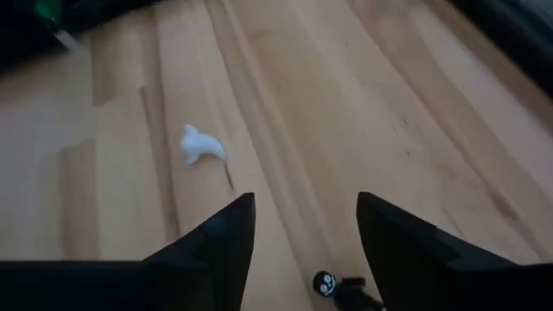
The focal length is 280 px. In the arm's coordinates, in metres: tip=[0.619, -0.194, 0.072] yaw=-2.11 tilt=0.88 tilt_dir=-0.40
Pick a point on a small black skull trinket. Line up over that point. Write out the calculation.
Small black skull trinket: pixel (333, 283)
Going straight down, the gripper lands at: (314, 239)
Offset right in the picture ≈ 0.009 m
Offset up in the picture ≈ -0.024 m
Picture right, in the arm's axes = (cos(yaw), sin(yaw)) = (cos(-2.11), sin(-2.11)) = (-0.513, -0.858)
Picture up, in the arm's axes = (-sin(yaw), cos(yaw)) = (0.858, -0.513)
Move = offset right * picture right + offset up * picture up = 0.009 * (-0.513, -0.858) + (-0.024) * (0.858, -0.513) = (-0.025, 0.005) m
Goal = tip + move = (0.619, -0.194) + (-0.025, 0.005) = (0.594, -0.189) m
Distance to move = sqrt((-0.025)^2 + 0.005^2) = 0.025 m
Lined up before moving (within 0.02 m)? 0.025 >= 0.02, so no
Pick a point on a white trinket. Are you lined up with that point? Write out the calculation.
White trinket: pixel (200, 145)
Going straight down, the gripper lands at: (314, 239)
Offset right in the picture ≈ -0.075 m
Offset up in the picture ≈ 0.066 m
Picture right, in the arm's axes = (cos(yaw), sin(yaw)) = (cos(-2.11), sin(-2.11)) = (-0.513, -0.858)
Picture up, in the arm's axes = (-sin(yaw), cos(yaw)) = (0.858, -0.513)
Move = offset right * picture right + offset up * picture up = -0.075 * (-0.513, -0.858) + 0.066 * (0.858, -0.513) = (0.095, 0.030) m
Goal = tip + move = (0.619, -0.194) + (0.095, 0.030) = (0.714, -0.164) m
Distance to move = sqrt(0.095^2 + 0.030^2) = 0.100 m
Lined up (within 0.02 m)? 0.100 >= 0.02, so no
